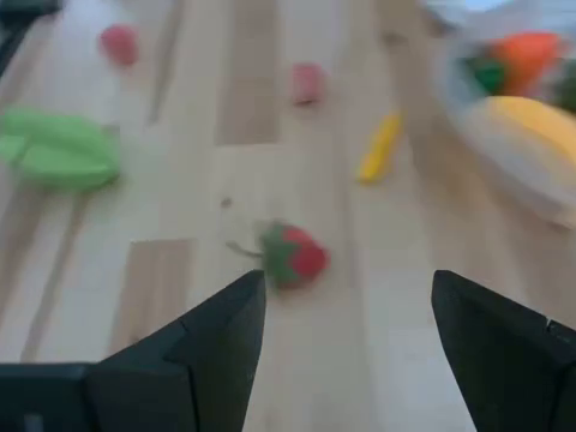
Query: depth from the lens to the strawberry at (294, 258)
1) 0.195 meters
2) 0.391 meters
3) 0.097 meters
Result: 1
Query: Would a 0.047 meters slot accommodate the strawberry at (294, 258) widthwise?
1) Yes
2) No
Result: 1
